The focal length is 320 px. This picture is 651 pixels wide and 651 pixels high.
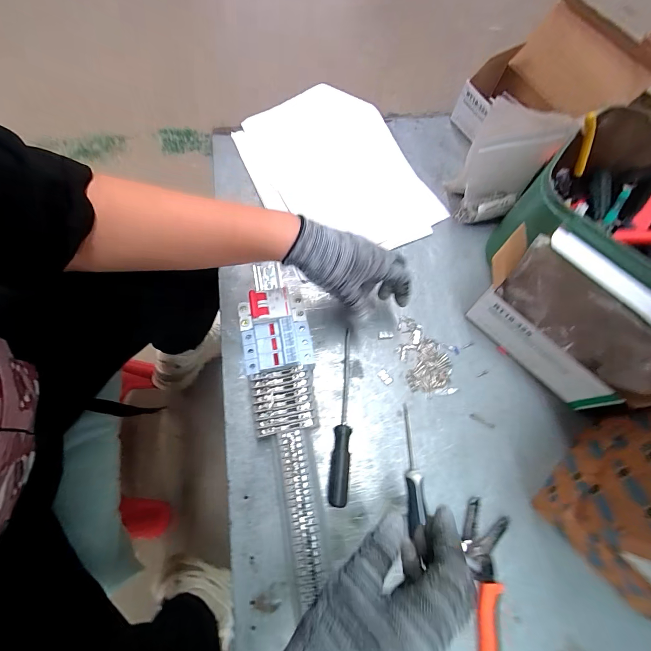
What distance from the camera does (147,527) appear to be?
24.86 inches

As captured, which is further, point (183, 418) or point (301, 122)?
point (183, 418)

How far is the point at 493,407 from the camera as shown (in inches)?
15.62

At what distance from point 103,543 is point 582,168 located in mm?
823

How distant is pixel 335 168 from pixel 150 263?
0.371 m

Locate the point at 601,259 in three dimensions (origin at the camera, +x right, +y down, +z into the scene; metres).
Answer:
(0.268, -0.064, 0.313)

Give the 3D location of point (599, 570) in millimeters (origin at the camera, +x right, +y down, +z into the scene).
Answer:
(284, 254, 333)

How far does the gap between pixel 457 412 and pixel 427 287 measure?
0.173m

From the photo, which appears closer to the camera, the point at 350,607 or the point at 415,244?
the point at 350,607

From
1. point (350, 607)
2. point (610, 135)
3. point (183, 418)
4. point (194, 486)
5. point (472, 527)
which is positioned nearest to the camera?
point (350, 607)

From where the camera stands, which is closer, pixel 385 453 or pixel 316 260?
pixel 316 260

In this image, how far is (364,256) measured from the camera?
1.056 feet

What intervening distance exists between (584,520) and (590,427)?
0.126m

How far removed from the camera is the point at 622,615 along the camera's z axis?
1.061 ft

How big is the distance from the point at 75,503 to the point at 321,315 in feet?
1.362

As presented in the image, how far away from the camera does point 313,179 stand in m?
0.573

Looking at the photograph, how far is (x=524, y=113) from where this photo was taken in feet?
1.205

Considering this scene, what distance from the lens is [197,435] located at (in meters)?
0.742

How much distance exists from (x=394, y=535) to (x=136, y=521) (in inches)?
24.07

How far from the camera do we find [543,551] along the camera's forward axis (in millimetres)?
345

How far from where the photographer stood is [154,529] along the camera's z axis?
0.638 metres

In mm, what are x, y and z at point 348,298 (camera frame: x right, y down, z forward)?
(24, -28, 342)

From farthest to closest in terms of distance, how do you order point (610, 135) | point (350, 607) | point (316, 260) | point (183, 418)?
1. point (183, 418)
2. point (610, 135)
3. point (316, 260)
4. point (350, 607)
